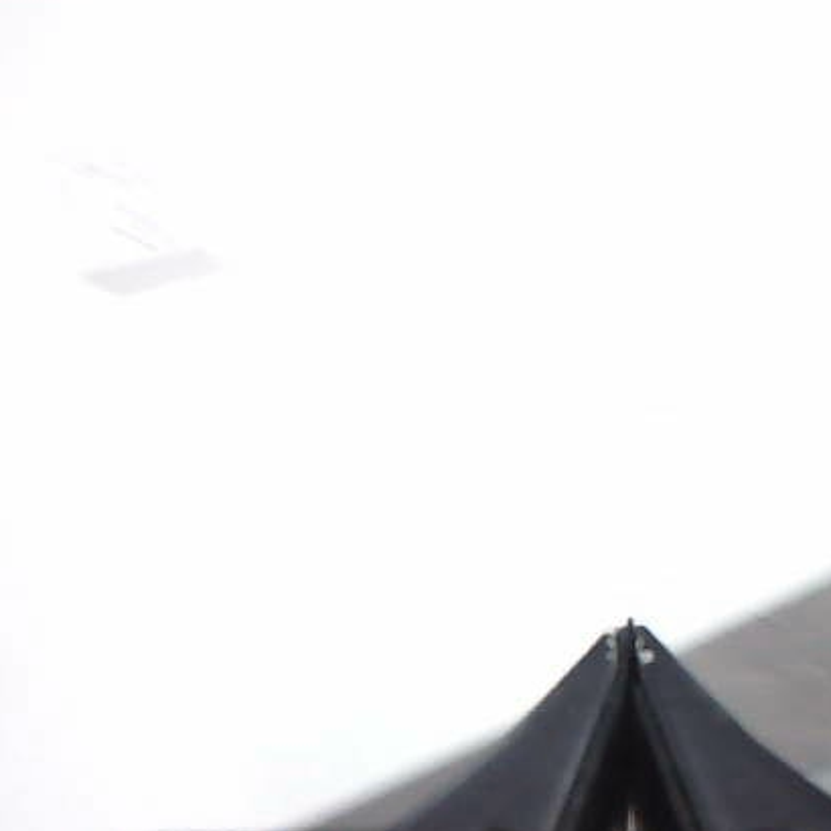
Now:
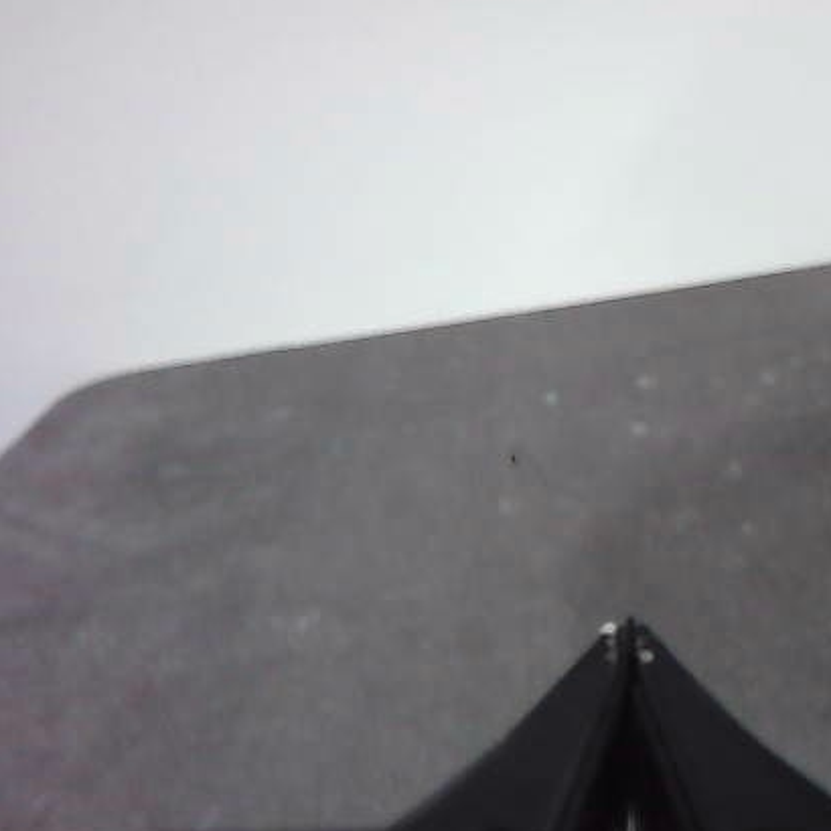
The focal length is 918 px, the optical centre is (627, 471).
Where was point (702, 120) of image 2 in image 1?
[436, 618]
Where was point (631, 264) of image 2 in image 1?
[395, 747]
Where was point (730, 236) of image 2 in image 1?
[481, 696]
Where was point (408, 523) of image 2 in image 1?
out of view
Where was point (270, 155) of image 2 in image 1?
[19, 768]
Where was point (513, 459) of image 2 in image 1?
out of view
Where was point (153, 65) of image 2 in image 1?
out of view
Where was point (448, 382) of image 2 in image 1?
out of view
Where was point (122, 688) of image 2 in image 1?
out of view
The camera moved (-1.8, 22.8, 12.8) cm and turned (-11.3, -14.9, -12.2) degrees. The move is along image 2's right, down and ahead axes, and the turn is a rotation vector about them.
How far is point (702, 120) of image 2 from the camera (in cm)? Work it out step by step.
Same point in image 1: (436, 618)
Lens distortion: small
Without the rotation = (436, 618) rotated by (11.3, 14.9, 12.2) degrees = (670, 418)
Disparity in y = 418 - 120 = 298 px
Pixels from centre = 418 - 471 = -53 px
Depth = (focal length * move down - pixels from centre * move ahead) / disparity = (918 * 22.8 - (-53) * 12.8) / 298 = (20930.4 - (-678.4)) / 298 = 21608.8 / 298 = 72.5 cm
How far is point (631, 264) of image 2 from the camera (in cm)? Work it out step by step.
Same point in image 1: (395, 747)
Lens distortion: small
Without the rotation = (395, 747) rotated by (11.3, 14.9, 12.2) degrees = (611, 526)
Disparity in y = 526 - 264 = 262 px
Pixels from centre = 526 - 471 = 55 px
Depth = (focal length * move down - pixels from centre * move ahead) / disparity = (918 * 22.8 - 55 * 12.8) / 262 = (20930.4 - 704) / 262 = 20226.4 / 262 = 77.2 cm
